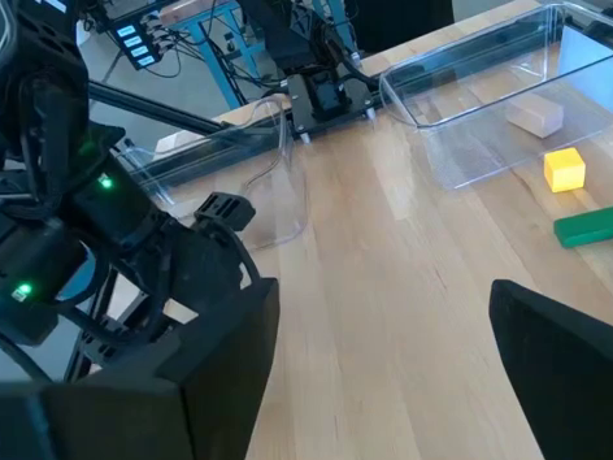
If one sentence says the yellow block seen at column 565, row 168 is not left of centre and another says the yellow block seen at column 565, row 168 is not right of centre, which sentence is correct, the second or the first?
=> the first
To bring the green block seen at column 587, row 228 and the gripper together by moving only the gripper, which way should it go in the camera view: left or right?
=> right
